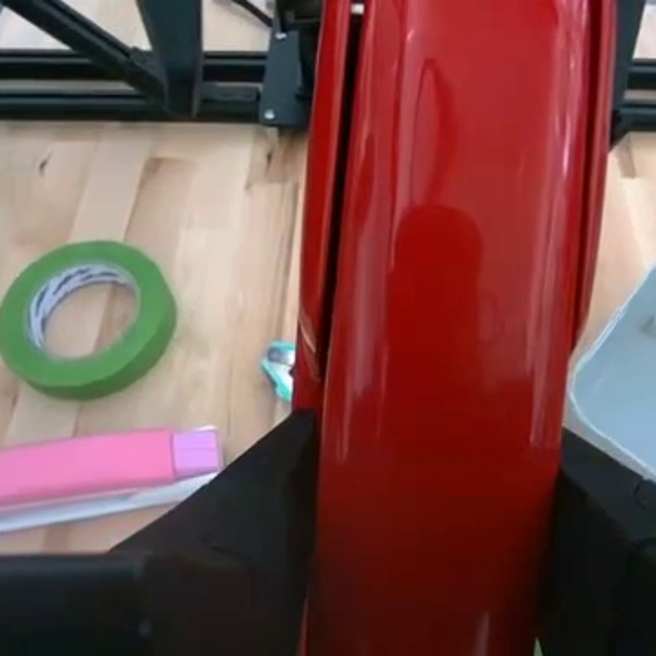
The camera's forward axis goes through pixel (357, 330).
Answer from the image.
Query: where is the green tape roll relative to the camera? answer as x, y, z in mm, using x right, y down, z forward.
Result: (-196, -51, 443)
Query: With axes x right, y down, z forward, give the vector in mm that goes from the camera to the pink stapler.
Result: (-155, 82, 325)
